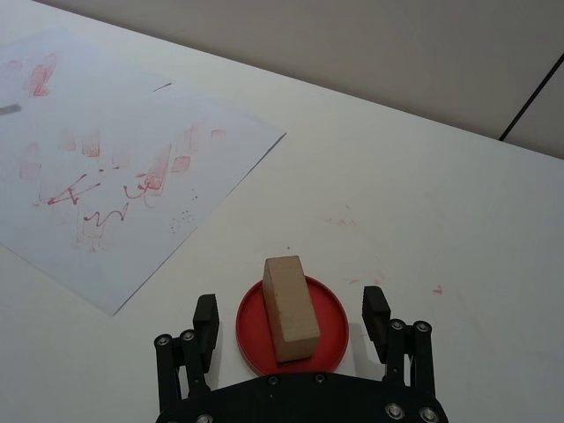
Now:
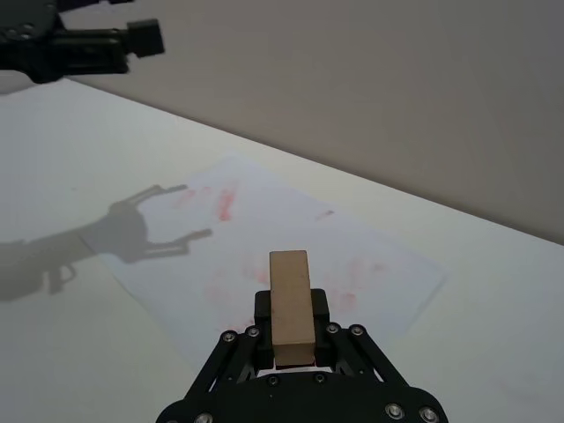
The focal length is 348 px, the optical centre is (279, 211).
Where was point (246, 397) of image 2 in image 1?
on the gripper
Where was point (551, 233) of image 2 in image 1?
[379, 95]
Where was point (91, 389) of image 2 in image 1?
out of view
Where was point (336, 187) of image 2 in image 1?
[177, 60]
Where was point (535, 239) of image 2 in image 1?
[365, 100]
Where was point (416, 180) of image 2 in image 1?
[260, 49]
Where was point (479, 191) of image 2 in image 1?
[317, 56]
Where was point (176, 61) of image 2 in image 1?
out of view
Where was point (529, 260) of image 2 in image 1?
[358, 117]
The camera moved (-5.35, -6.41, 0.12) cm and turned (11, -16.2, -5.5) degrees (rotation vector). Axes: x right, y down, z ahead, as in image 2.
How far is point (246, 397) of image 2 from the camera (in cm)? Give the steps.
Match in image 1: it moves with the camera, so can't triangulate
Estimated depth ≈ 10.3 cm
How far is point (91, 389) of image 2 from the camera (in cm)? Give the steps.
Match in image 1: out of view, so can't triangulate
Estimated depth ≈ 24.6 cm
